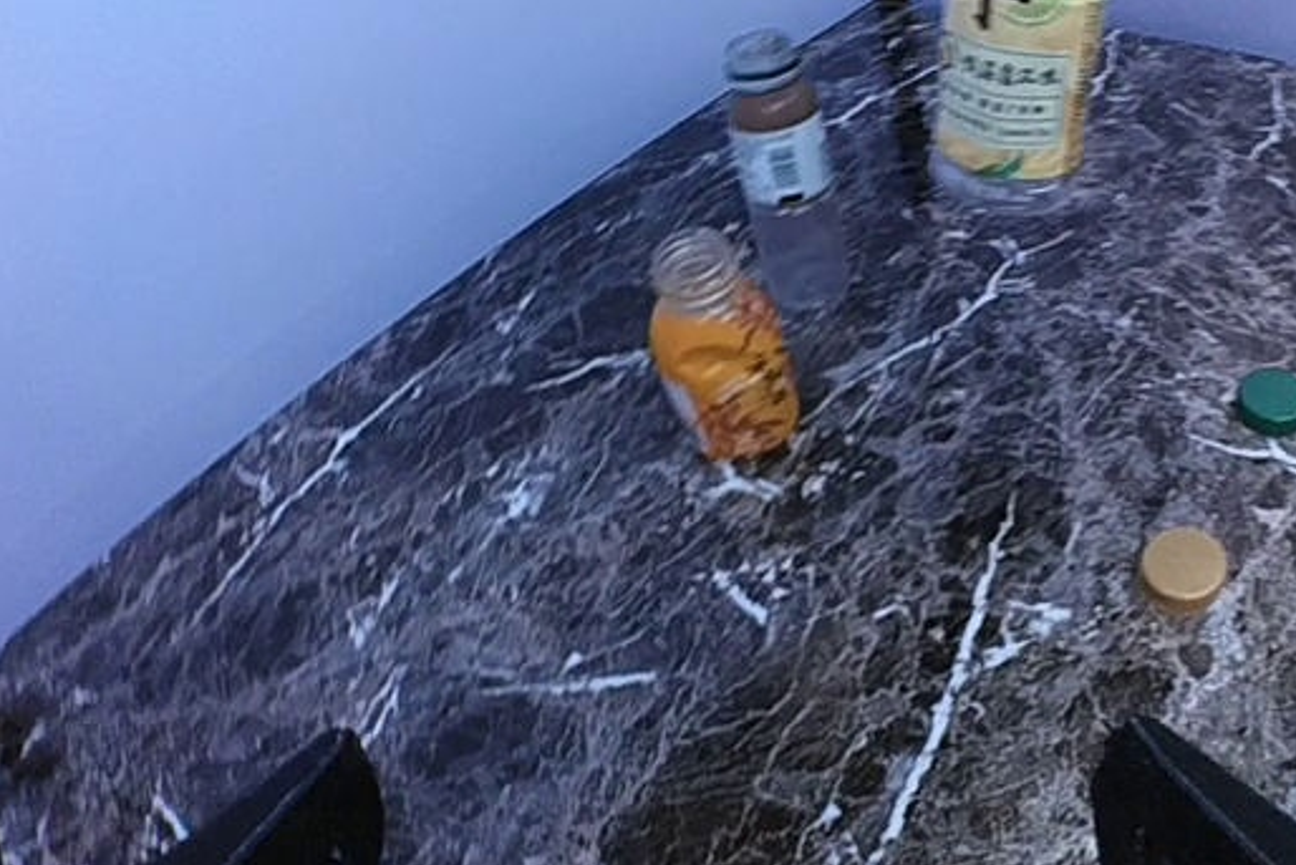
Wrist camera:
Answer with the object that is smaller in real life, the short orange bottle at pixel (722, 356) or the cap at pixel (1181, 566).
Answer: The cap.
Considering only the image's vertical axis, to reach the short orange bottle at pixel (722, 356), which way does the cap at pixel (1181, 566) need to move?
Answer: Up.
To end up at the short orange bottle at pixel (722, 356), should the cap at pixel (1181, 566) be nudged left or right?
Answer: Left.
